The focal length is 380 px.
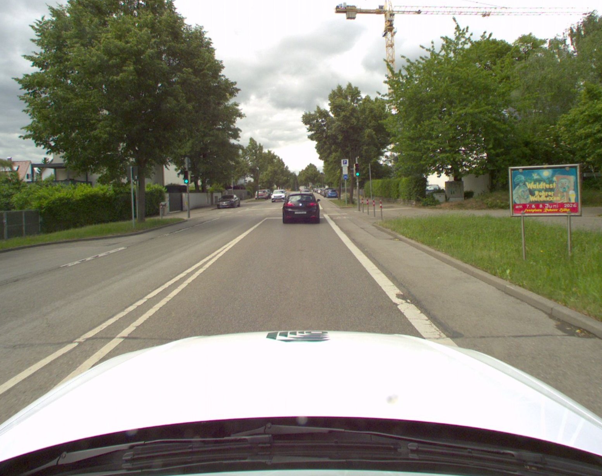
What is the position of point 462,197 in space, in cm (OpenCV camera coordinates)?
(1057, -271, 2486)

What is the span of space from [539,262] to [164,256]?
7.98m

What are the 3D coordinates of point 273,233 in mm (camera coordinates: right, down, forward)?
(-1001, -202, 13576)

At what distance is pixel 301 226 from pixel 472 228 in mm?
7412

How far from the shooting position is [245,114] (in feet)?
143

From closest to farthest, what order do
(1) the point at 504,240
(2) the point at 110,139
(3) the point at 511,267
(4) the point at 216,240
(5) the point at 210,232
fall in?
1. (3) the point at 511,267
2. (1) the point at 504,240
3. (4) the point at 216,240
4. (5) the point at 210,232
5. (2) the point at 110,139

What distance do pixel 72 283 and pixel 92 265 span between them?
2159 millimetres

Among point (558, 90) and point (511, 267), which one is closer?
point (511, 267)

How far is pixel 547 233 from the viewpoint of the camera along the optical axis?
9274 mm

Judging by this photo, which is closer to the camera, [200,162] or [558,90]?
[558,90]

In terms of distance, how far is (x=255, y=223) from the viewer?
17568 millimetres

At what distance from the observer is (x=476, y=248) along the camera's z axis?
8.05 metres

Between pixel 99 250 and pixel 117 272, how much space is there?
4573 mm

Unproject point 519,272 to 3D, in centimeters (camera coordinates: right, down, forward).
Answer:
(337, 49, 602)

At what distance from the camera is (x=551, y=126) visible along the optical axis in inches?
897

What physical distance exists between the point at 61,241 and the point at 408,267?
41.1ft

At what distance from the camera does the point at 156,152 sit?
66.3 feet

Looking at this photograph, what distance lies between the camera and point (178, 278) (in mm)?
6717

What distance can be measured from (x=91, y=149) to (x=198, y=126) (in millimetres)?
5723

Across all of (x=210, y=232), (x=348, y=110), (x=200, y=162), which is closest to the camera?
(x=210, y=232)

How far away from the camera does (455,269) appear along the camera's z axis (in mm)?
7164

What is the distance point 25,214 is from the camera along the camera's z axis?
67.2ft

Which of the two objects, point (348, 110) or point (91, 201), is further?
point (348, 110)
